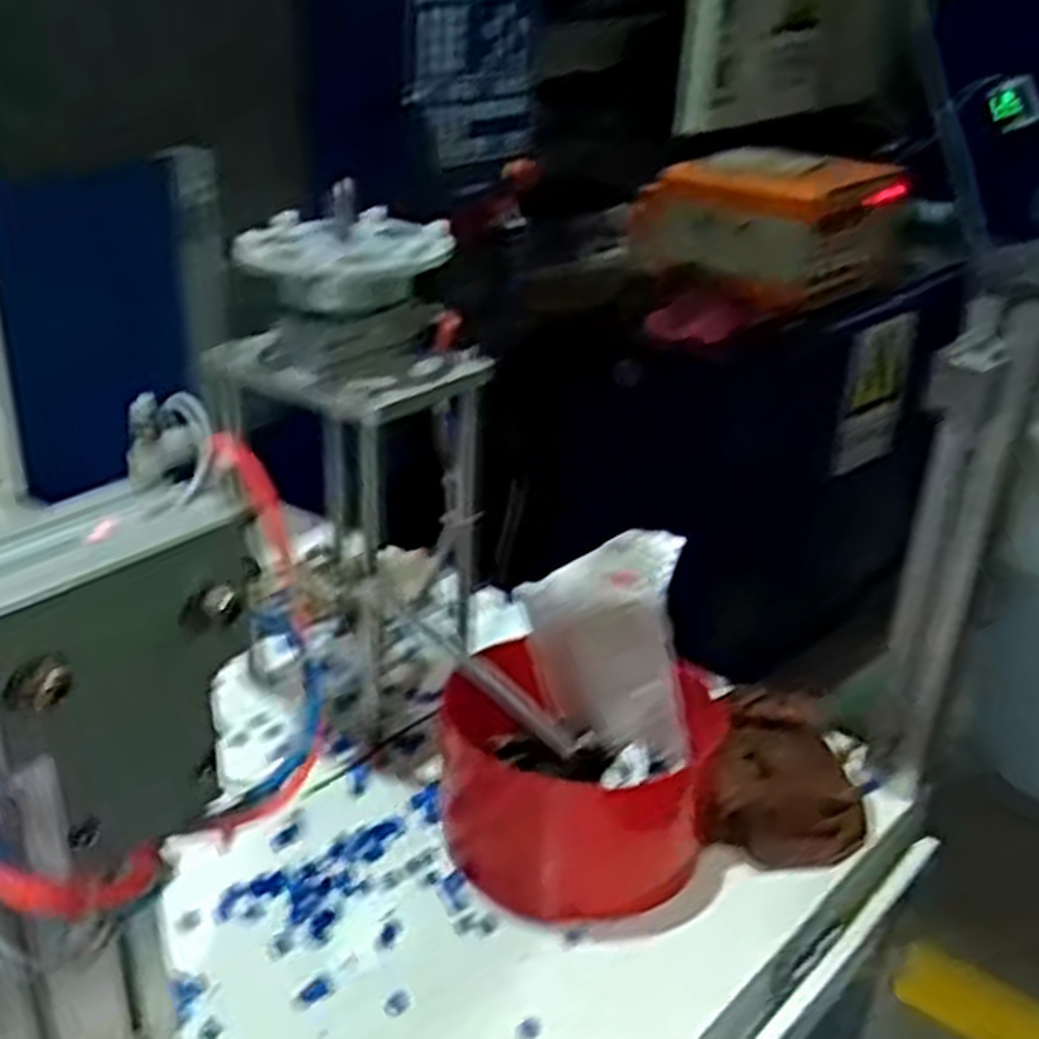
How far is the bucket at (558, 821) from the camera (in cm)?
80.3
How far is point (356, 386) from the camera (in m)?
0.827
